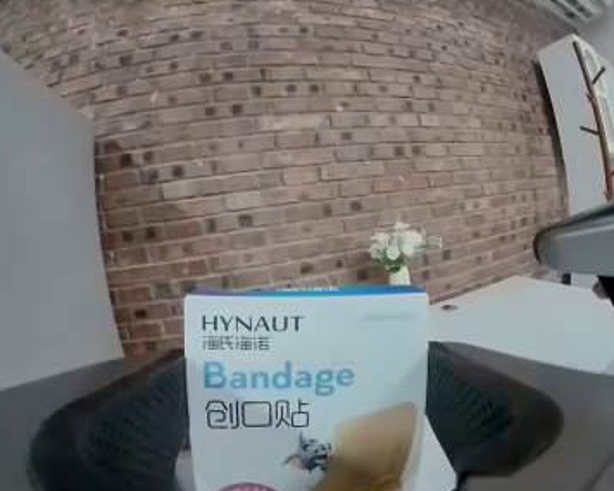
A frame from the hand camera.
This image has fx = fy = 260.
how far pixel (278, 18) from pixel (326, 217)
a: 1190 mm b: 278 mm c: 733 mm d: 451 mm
c
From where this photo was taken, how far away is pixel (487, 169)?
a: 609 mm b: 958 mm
b
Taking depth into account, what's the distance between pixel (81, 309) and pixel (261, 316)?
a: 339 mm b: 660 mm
b
